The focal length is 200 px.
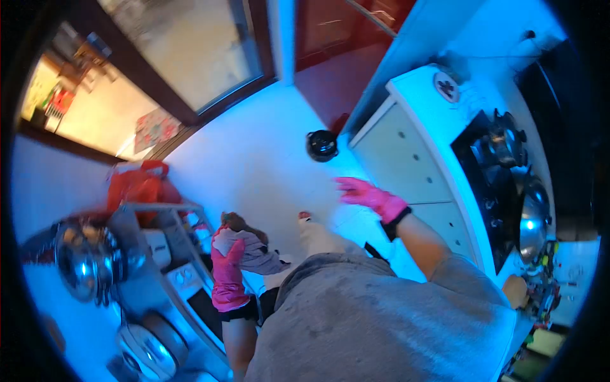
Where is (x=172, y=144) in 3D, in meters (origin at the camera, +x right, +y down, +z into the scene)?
(-1.077, -0.322, 1.224)

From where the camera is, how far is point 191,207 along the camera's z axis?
1114 mm

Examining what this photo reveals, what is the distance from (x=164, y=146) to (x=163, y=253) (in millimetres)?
944

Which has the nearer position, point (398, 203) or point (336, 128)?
point (398, 203)

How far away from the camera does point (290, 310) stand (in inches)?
9.33

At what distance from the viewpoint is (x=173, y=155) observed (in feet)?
3.94

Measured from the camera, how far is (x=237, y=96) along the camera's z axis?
1.61 meters

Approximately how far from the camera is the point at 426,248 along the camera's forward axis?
0.35 m

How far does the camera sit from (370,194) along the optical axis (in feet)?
1.55

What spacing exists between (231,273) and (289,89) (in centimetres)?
129.2

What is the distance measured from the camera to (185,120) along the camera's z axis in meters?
1.54

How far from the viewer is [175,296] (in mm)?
527

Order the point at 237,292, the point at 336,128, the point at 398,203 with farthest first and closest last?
the point at 336,128 → the point at 398,203 → the point at 237,292

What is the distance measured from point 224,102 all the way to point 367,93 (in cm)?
138.3

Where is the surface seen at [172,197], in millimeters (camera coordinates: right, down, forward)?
(-886, 76, 1034)

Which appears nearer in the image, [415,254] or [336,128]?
[415,254]

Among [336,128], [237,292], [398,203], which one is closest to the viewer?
[237,292]

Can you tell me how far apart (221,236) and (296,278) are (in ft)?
0.67

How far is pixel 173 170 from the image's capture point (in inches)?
46.45

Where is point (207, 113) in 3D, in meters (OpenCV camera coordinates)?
(-0.996, -0.704, 1.611)

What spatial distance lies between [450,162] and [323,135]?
812 mm

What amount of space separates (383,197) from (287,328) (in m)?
0.36

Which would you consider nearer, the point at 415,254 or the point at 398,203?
the point at 415,254
